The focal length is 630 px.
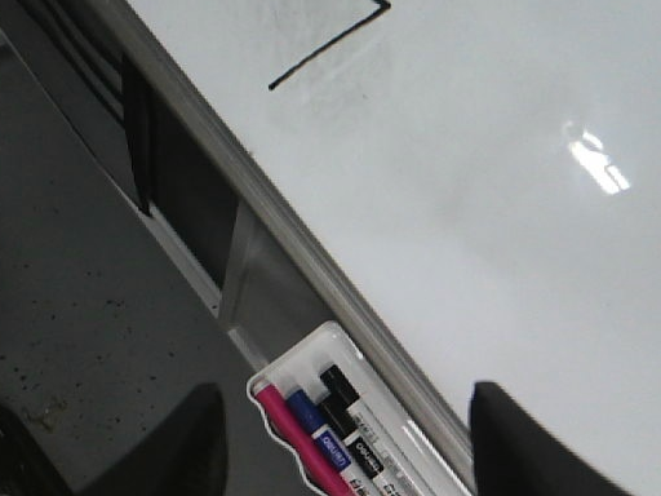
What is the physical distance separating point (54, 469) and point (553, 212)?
942 mm

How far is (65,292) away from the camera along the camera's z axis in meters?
1.112

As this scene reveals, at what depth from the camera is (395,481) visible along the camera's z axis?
1.443 feet

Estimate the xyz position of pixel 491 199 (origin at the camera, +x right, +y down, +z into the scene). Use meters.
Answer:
(0.073, -0.022, 0.283)

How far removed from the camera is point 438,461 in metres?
0.447

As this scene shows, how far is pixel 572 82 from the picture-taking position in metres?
0.259

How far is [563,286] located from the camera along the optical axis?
272 mm

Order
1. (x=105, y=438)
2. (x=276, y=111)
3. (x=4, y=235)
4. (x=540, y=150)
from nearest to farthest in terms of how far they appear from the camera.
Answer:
1. (x=540, y=150)
2. (x=276, y=111)
3. (x=105, y=438)
4. (x=4, y=235)

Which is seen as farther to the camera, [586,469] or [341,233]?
[341,233]

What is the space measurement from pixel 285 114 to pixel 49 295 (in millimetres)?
911

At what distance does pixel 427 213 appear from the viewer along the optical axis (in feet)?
0.979

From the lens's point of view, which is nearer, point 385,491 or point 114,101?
point 385,491

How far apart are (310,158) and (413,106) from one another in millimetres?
61

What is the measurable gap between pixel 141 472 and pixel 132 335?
107.2cm

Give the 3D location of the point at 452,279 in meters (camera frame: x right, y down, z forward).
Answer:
(0.058, 0.015, 0.297)

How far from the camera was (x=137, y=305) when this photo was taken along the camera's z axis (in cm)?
112.7

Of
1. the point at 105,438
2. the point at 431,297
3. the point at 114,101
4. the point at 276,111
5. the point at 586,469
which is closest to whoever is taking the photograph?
the point at 586,469

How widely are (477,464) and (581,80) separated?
20.6 centimetres

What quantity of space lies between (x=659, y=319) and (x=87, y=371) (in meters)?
0.985

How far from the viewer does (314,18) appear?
31.3 cm

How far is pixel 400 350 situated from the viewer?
12.45 inches

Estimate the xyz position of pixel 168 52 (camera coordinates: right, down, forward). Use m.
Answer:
(-0.089, -0.108, 0.356)

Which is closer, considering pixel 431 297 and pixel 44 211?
pixel 431 297
